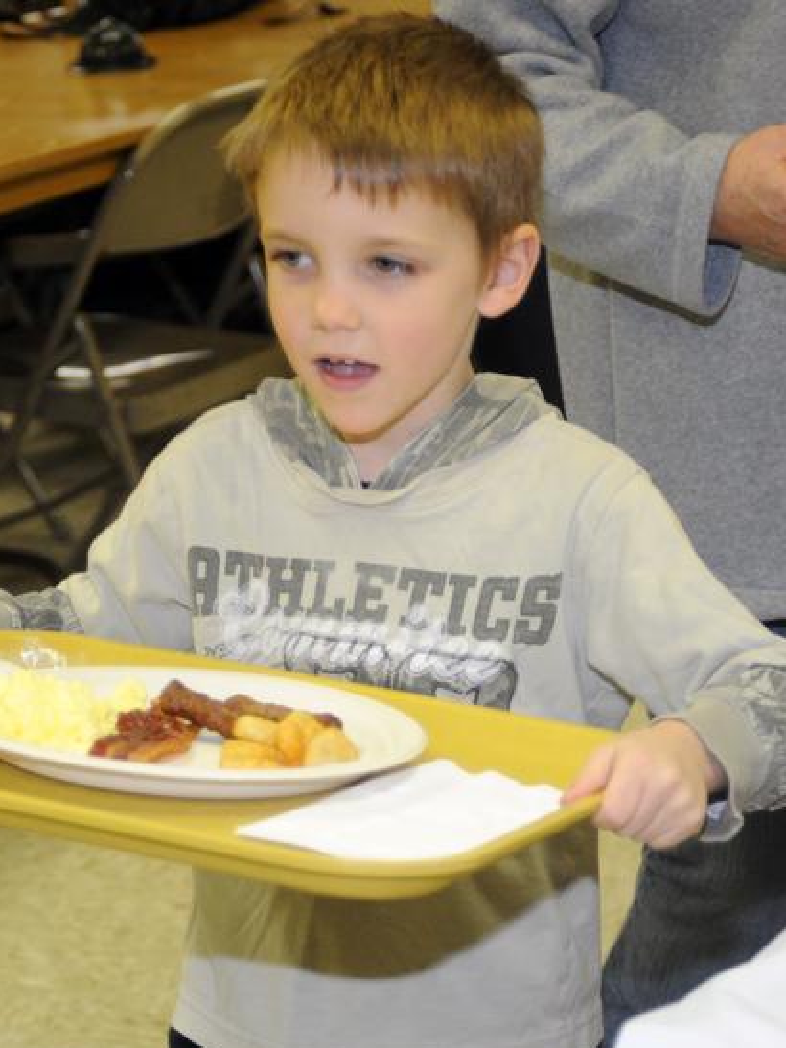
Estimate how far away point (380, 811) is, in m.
1.631
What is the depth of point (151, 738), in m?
1.745
